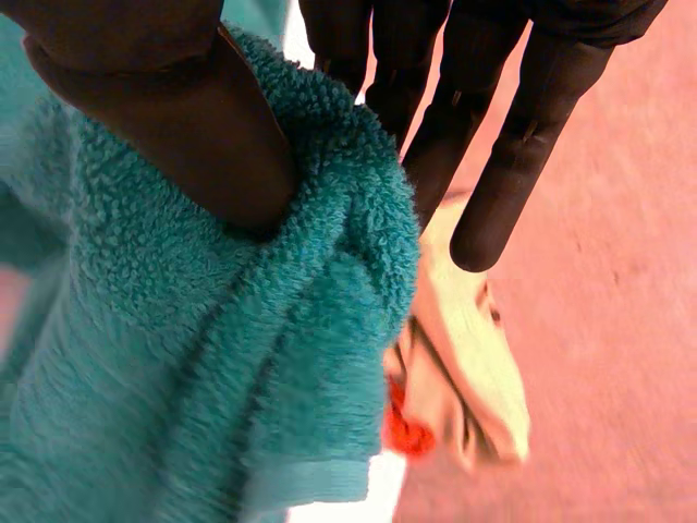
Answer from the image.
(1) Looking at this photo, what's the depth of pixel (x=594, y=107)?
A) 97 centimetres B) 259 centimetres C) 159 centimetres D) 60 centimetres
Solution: D
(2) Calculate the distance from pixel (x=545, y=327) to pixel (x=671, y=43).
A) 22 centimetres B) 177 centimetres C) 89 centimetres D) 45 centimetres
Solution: D
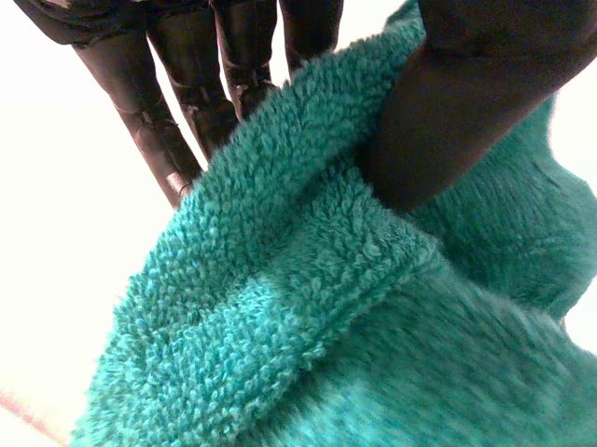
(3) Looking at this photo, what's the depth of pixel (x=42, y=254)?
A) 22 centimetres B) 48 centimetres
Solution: B
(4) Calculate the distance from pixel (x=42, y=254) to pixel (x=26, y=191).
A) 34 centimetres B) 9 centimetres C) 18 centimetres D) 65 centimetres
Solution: B
